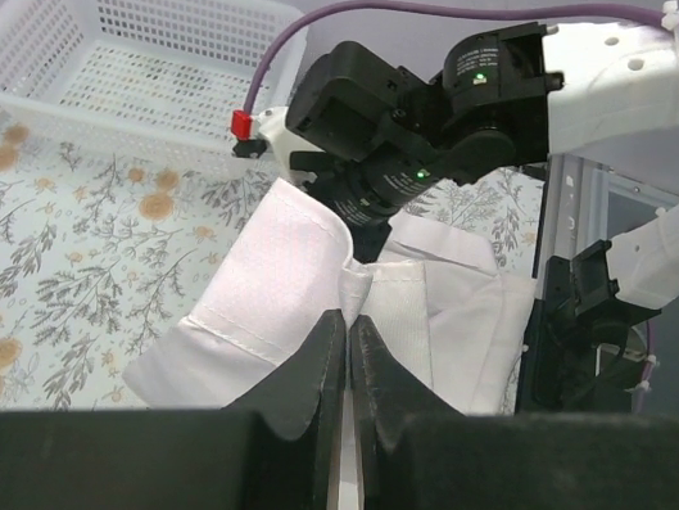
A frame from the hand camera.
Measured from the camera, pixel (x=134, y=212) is 23.9 inches away.
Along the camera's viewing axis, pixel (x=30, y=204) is 23.4 inches out.
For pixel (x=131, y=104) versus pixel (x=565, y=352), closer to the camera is pixel (x=565, y=352).
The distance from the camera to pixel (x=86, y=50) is 28.3 inches.
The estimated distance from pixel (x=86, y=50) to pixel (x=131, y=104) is 4.7 inches.
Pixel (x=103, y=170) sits 24.9 inches from the camera.
